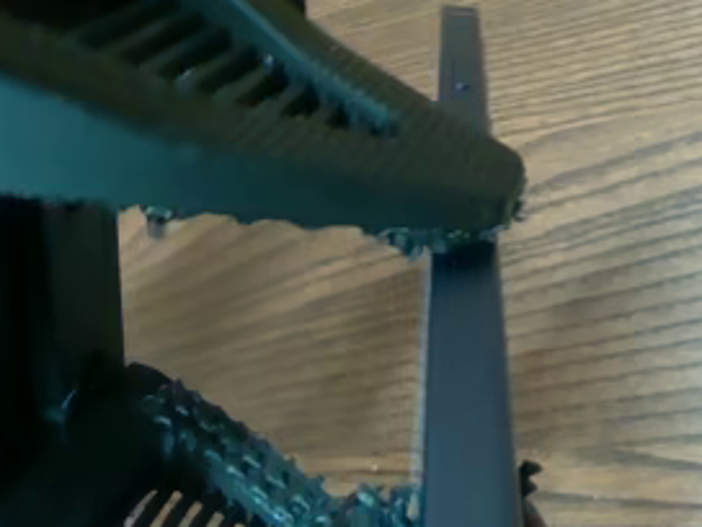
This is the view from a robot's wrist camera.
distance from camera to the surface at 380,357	31.5 centimeters.
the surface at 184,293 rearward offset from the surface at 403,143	28.9 centimeters.
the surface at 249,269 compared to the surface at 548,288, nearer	The surface at 548,288.
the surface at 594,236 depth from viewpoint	28.6 centimeters.
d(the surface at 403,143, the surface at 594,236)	20.7 centimeters.
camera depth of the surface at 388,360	31.2 centimeters.
